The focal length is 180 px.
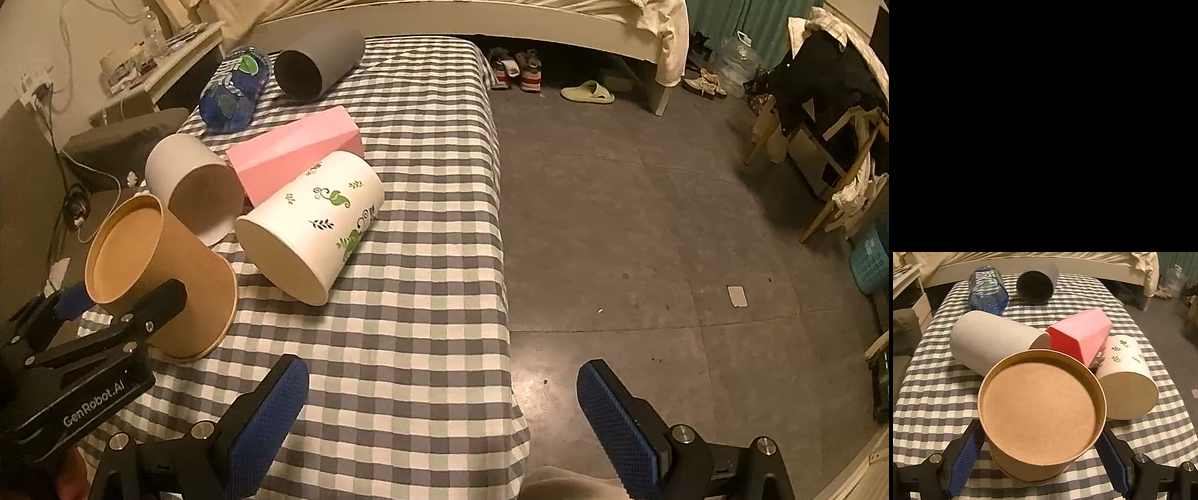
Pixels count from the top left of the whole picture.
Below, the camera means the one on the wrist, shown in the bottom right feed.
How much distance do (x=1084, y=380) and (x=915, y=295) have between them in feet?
4.301

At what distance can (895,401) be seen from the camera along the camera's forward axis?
15.86 inches

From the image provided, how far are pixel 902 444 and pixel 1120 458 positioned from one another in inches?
8.24

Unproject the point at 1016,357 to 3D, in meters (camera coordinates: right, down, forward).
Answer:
(-0.019, -0.012, 0.114)

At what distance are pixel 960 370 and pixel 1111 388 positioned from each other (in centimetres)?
17.9

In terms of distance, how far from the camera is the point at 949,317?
280 mm

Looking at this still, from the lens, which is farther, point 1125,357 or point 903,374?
point 903,374

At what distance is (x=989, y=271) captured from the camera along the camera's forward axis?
0.899 ft

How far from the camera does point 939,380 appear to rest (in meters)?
0.199

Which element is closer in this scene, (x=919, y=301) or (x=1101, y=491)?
(x=1101, y=491)

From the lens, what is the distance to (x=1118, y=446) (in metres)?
0.083

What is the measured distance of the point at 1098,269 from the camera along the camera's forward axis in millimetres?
1070

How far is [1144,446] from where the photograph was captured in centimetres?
16.5

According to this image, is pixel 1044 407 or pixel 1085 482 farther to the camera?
pixel 1085 482

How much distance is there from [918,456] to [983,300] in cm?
23.4

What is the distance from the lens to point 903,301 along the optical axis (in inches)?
32.96

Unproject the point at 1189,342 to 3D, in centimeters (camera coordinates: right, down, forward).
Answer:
(129.3, -29.7, 119.7)
